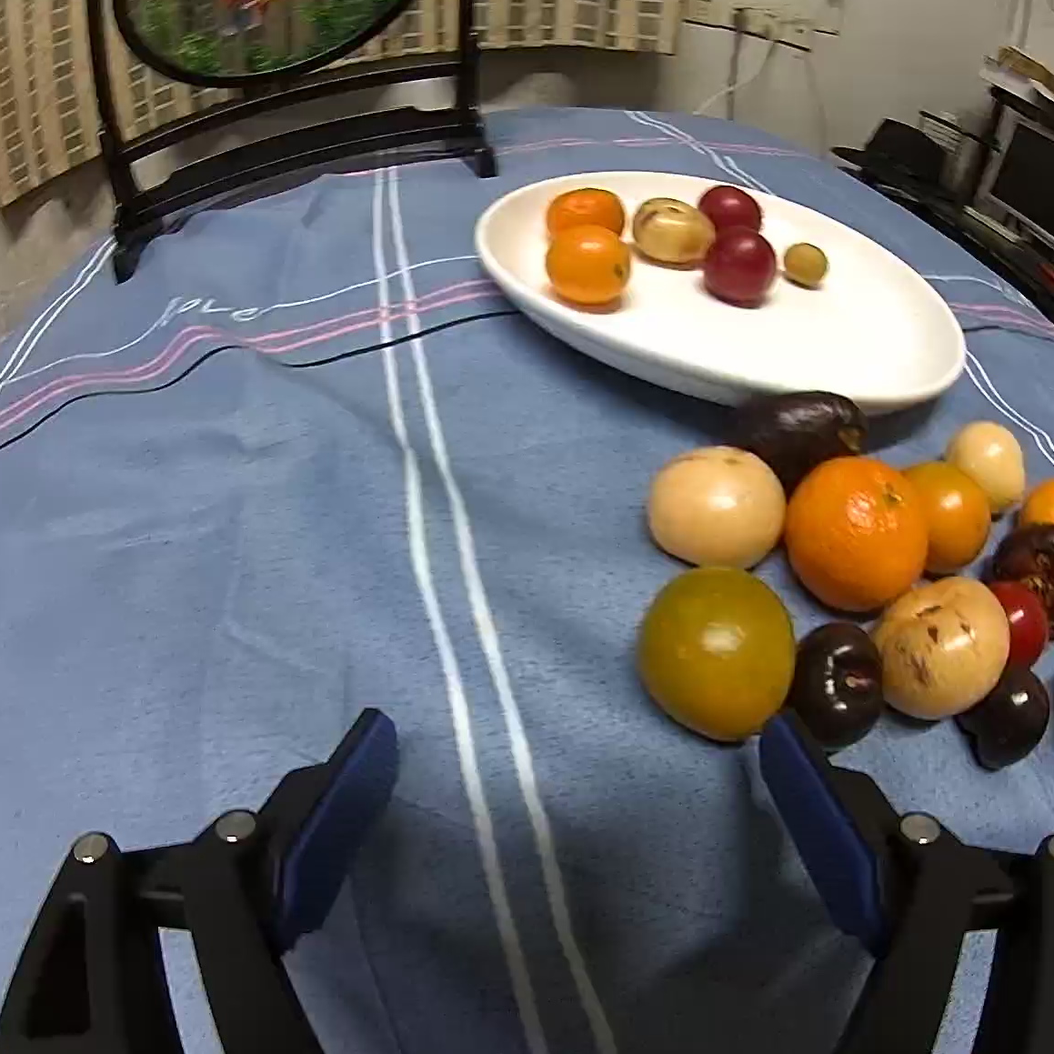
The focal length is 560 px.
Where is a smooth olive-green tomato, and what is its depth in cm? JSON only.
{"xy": [714, 652], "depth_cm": 11.8}
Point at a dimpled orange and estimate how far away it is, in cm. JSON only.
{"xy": [855, 531], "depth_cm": 13.8}
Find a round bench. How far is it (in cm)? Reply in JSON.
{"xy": [123, 534], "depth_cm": 15.8}
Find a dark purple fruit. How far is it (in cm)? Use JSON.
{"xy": [800, 425], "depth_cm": 15.8}
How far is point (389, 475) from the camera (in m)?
0.17
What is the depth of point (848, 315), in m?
0.27
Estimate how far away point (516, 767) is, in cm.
12.8
